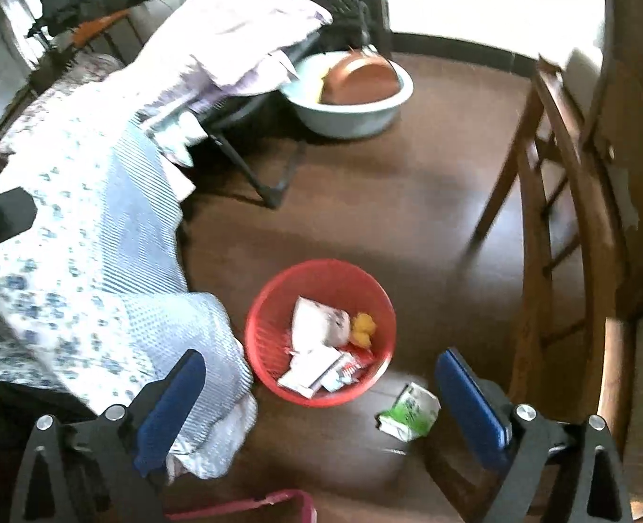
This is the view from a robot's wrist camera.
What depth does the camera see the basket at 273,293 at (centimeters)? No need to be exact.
43

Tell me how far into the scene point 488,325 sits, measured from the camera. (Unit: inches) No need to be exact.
20

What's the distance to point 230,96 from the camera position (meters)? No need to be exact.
0.46

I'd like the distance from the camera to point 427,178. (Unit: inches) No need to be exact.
28

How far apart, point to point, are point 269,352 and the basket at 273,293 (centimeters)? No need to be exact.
9

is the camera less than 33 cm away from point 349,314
No

